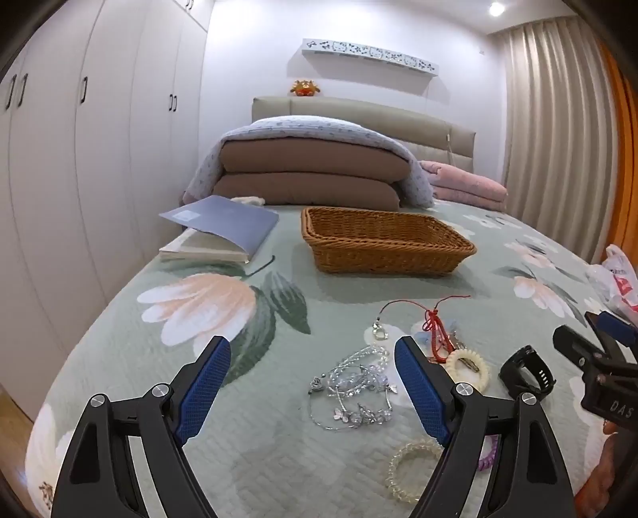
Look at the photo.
Operator: How far does the camera sit from the spot at (405, 282)? I need it in mm. Just the number.
Robot: 361
Operator: distance camera the spot at (413, 378)
I need it in mm. Just the number.
Robot: 90
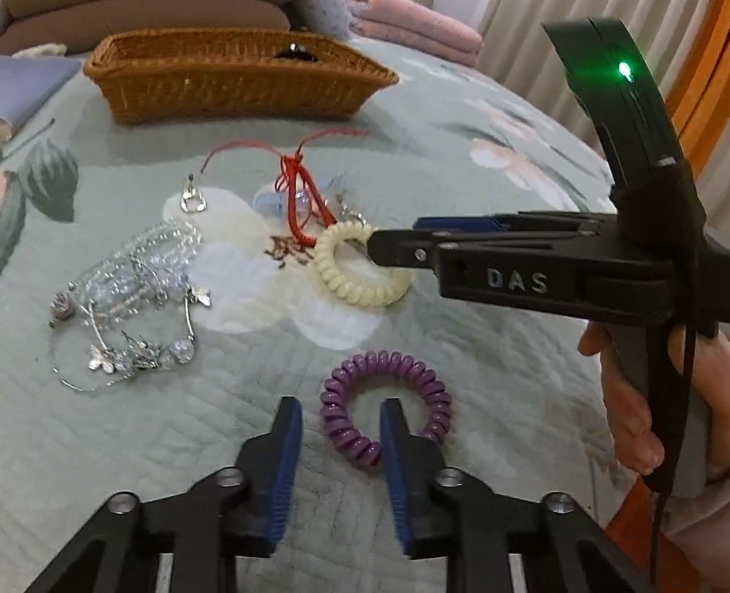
Operator: How far does the camera sit from the spot at (268, 278)? I need it in mm. Just the number.
Robot: 172
Operator: distance camera the spot at (418, 170)
I need it in mm. Just the number.
Robot: 311
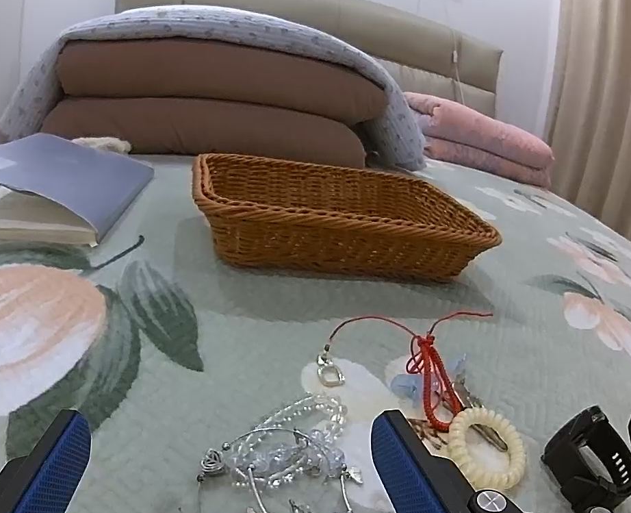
Operator: How far does the camera sit from the spot at (370, 339)? I need it in mm. Just the number.
Robot: 294
Operator: distance camera the spot at (146, 27)
I need it in mm. Just the number.
Robot: 621
